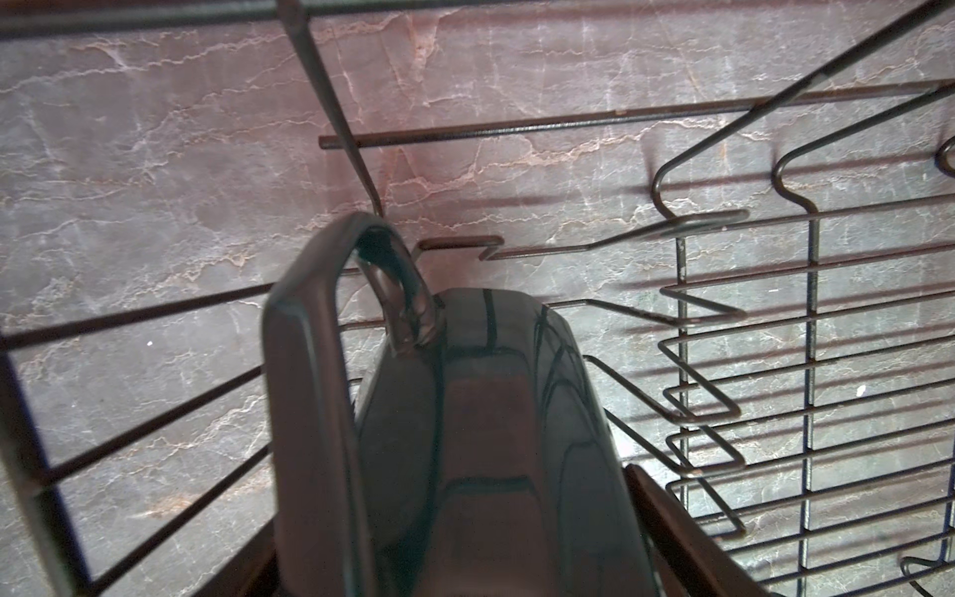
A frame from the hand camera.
[request] Is the dish rack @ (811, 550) on the left or right of the gripper as seen in the photo?
Options: right | left
[reply] right
[request] How far in the gripper's pointing direction does the dish rack lie beyond the fingertips?
Options: 0.132 m | 0.040 m | 0.072 m
[reply] 0.072 m
